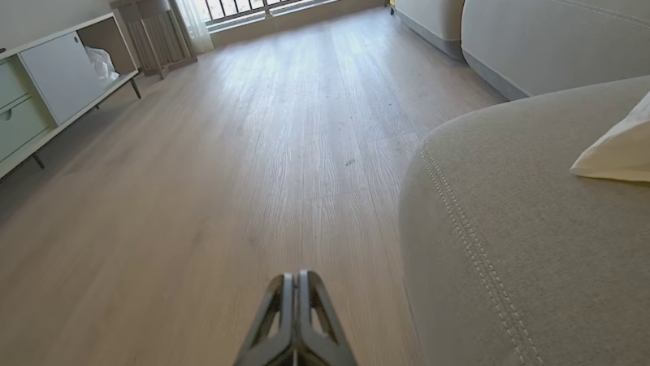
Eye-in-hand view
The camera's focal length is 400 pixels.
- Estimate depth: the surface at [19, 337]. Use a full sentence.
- In this image, the depth of the surface at [19, 337] is roughly 84.6 centimetres.
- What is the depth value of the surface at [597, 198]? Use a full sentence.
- As far as I can tell, the surface at [597, 198] is 29.6 centimetres from the camera.
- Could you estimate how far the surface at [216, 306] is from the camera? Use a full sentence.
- The surface at [216, 306] has a depth from the camera of 80.7 centimetres.
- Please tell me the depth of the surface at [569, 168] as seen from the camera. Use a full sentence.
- The surface at [569, 168] lies at roughly 33.5 centimetres from the camera.
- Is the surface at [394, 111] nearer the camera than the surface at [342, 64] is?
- Yes.
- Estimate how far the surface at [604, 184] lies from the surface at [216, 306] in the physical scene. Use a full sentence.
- The Euclidean distance from the surface at [216, 306] to the surface at [604, 184] measures 70.4 centimetres.
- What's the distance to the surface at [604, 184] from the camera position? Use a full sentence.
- The surface at [604, 184] is at a depth of 30.5 centimetres.
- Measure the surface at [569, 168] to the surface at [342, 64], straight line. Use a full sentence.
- The distance separating the surface at [569, 168] and the surface at [342, 64] is roughly 190.8 centimetres.
